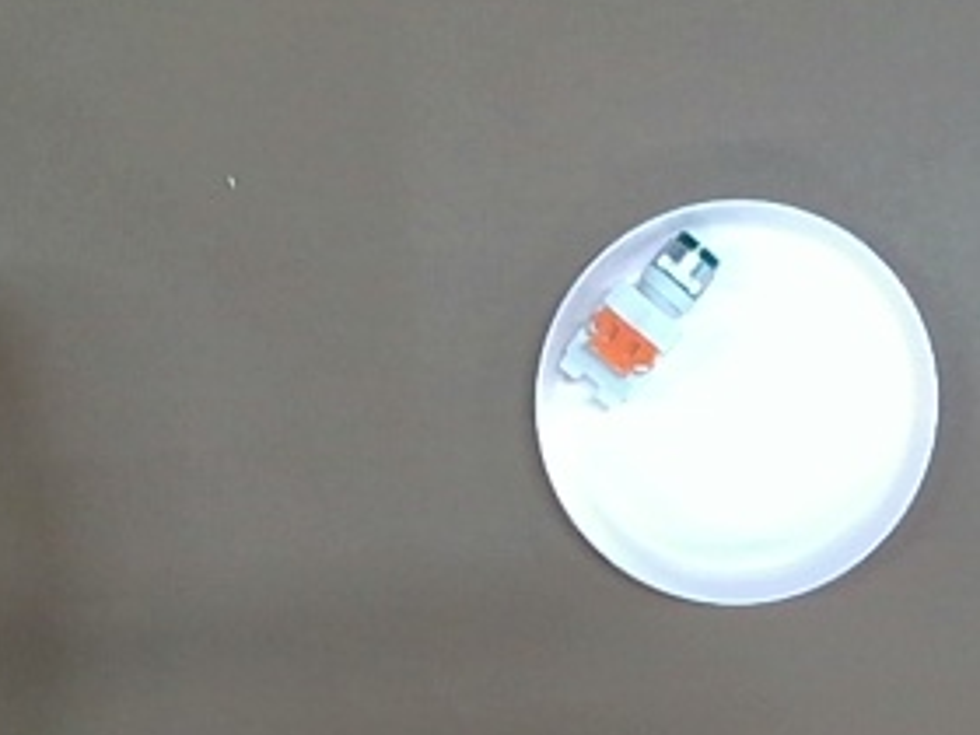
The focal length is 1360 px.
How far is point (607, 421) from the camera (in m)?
0.64
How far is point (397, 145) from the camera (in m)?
0.63
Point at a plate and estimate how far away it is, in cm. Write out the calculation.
Location: (761, 460)
Opposite edges: (736, 201), (736, 603)
Span in the image = 603 − 201 = 402 px
Real span ≈ 18.5 cm
Depth = focal length × real span ÷ span in the image = 1360 × 18.5 ÷ 402 = 62.6 cm
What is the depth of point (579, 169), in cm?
62.9
